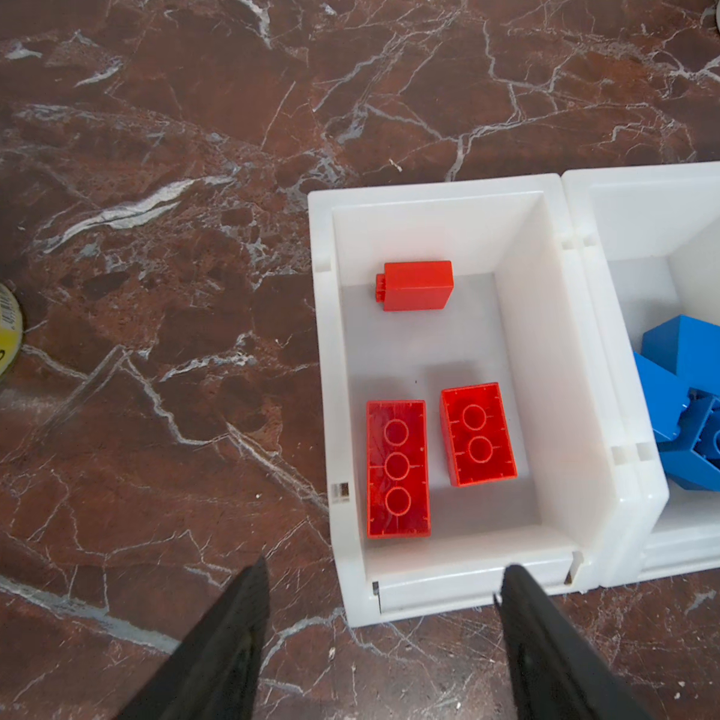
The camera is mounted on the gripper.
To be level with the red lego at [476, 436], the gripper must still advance 11.3 cm.
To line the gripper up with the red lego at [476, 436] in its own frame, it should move 5.1 cm right and 4.4 cm down.
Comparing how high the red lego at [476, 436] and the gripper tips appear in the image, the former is higher.
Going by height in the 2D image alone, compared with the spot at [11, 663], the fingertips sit higher.
